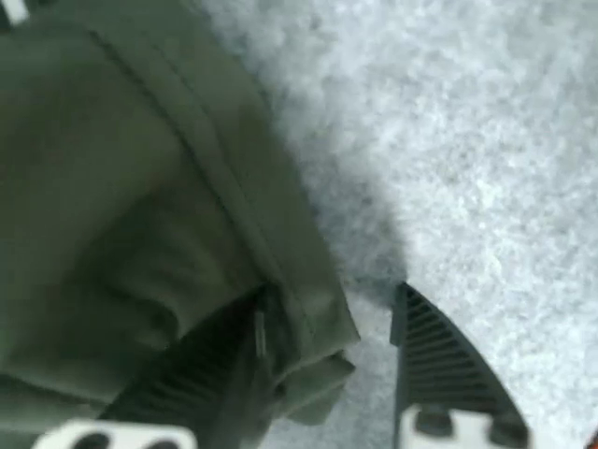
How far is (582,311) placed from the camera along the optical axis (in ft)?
0.44

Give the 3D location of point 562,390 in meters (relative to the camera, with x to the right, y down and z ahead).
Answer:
(0.098, 0.062, 0.154)

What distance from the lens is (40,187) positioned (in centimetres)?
10.3

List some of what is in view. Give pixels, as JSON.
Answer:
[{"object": "olive shirt", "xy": [121, 187]}]

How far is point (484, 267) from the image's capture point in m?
0.12

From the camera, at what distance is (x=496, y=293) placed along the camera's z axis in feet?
0.42

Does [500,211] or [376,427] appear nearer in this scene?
[500,211]

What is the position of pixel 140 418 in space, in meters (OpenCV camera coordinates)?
(-0.029, 0.038, 0.082)

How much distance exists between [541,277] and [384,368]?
58 mm

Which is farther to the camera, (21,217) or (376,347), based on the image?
(376,347)

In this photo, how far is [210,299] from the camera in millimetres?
124

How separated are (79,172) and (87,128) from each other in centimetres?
1.1

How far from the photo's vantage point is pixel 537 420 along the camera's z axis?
0.531 ft

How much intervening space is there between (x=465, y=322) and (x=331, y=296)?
44 millimetres

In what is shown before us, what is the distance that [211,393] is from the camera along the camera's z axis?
9.0 centimetres

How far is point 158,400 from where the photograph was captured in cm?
8.6
